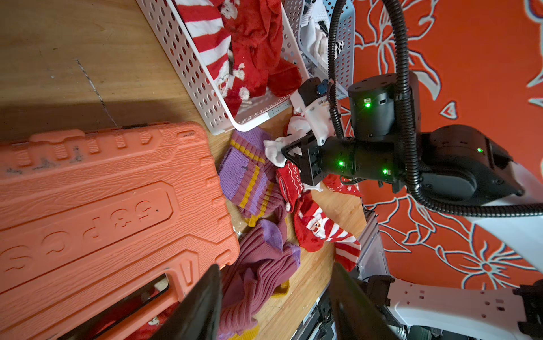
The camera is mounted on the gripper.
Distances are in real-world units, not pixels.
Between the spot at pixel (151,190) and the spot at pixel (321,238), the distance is 381 millimetres.
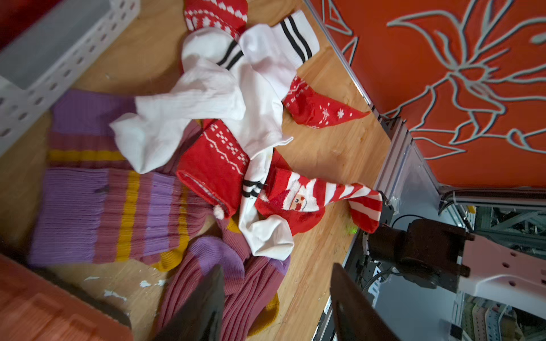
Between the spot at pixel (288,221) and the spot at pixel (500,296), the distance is 262 millimetres.
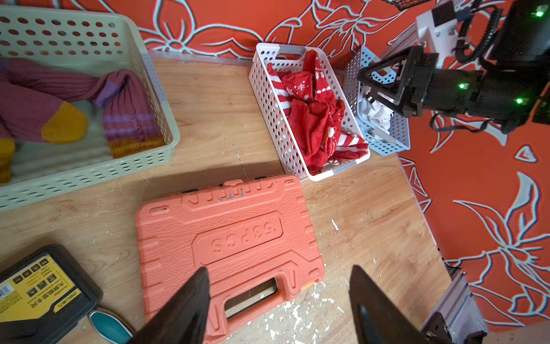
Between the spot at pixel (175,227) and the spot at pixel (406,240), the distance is 598 millimetres.
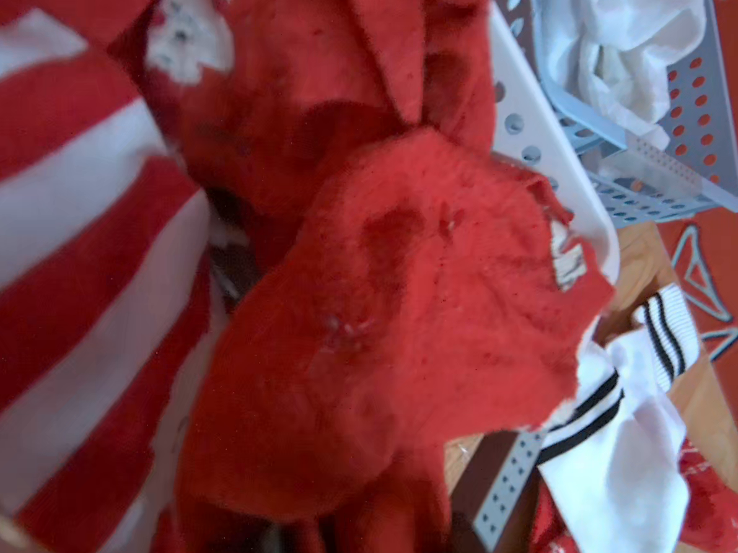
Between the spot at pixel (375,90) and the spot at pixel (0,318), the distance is 89 millimetres.
